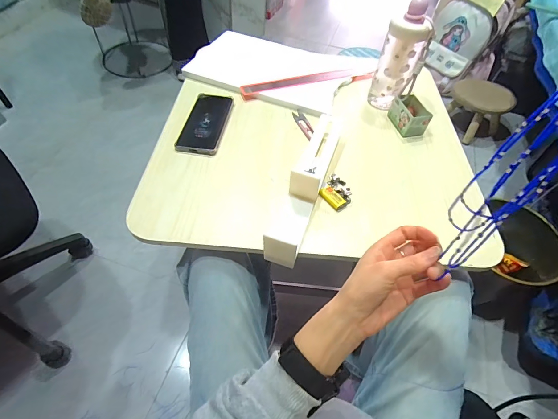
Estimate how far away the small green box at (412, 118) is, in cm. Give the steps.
Edge pixels: (393, 100), (424, 133)
Real span across the line of sight ≈ 8.9 cm
Apparent span = √((424 − 393)² + (133 − 100)²) = 45 px
Focal length ≈ 310 px
Depth = focal length × real span ÷ apparent span = 310 × 8.9 ÷ 45 = 61.3 cm
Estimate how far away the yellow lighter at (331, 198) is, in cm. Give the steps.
Edge pixels: (322, 187), (343, 208)
Real span across the line of sight ≈ 5.0 cm
Apparent span = √((343 − 322)² + (208 − 187)²) = 30 px
Depth = focal length × real span ÷ apparent span = 310 × 5.0 ÷ 30 = 51.7 cm
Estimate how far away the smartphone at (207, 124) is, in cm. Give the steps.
Edge pixels: (214, 95), (194, 153)
Real span across the line of sight ≈ 12.1 cm
Apparent span = √((214 − 194)² + (153 − 95)²) = 61 px
Depth = focal length × real span ÷ apparent span = 310 × 12.1 ÷ 61 = 61.5 cm
